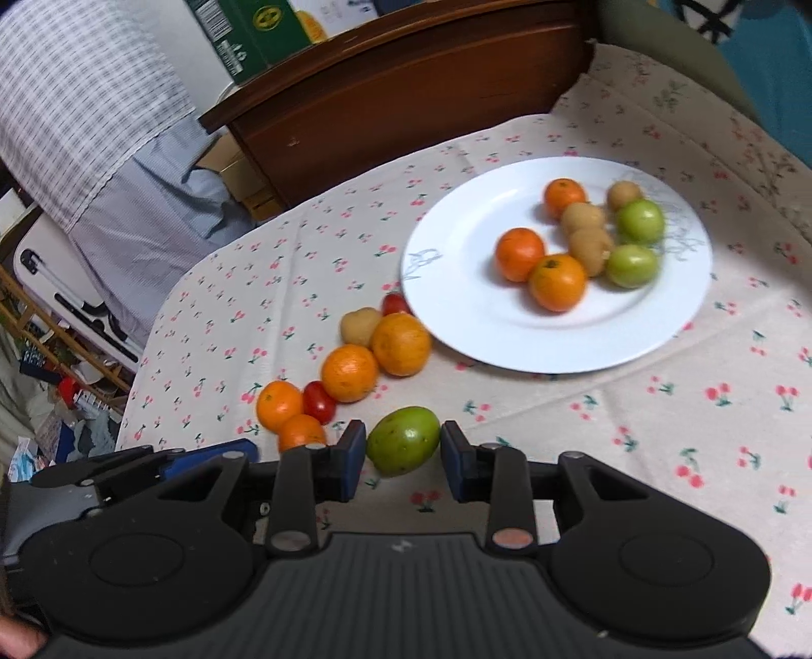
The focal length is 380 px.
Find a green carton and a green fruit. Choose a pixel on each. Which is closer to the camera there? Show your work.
Green carton: at (253, 36), depth ≈ 28.5 cm
Green fruit: at (403, 441), depth ≈ 13.9 cm
Depths: 13.9 < 28.5
Answer: green fruit
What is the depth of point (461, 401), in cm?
19.1
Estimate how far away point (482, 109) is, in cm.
36.3
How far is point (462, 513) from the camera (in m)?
0.15
